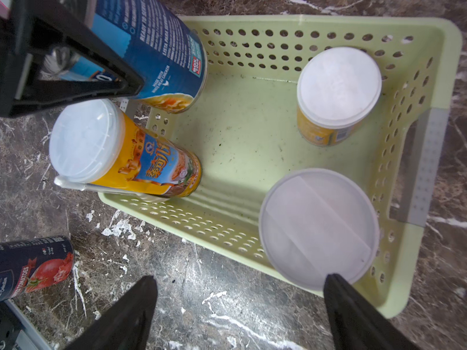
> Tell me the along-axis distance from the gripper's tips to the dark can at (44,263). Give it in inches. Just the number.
5.5
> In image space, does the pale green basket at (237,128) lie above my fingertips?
yes
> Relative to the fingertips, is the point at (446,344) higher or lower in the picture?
lower
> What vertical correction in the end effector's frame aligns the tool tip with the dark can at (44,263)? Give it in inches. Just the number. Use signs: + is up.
-5.9
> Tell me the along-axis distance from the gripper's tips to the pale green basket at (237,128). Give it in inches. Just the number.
8.1
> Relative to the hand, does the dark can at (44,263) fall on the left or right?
left
